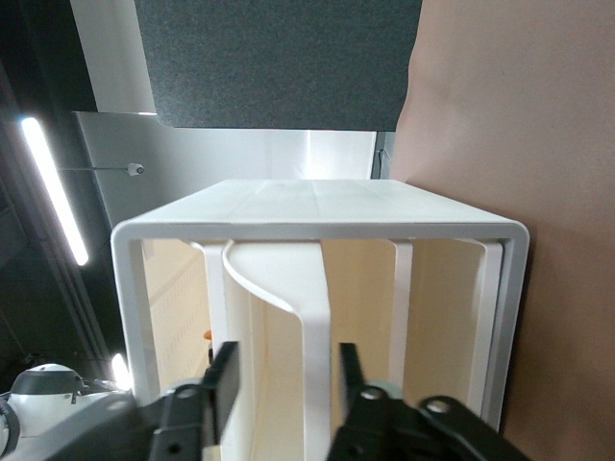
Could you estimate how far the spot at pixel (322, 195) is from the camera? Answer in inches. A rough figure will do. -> around 15 in
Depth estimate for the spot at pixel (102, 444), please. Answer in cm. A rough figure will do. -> around 10 cm
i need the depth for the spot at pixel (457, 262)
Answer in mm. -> around 292 mm
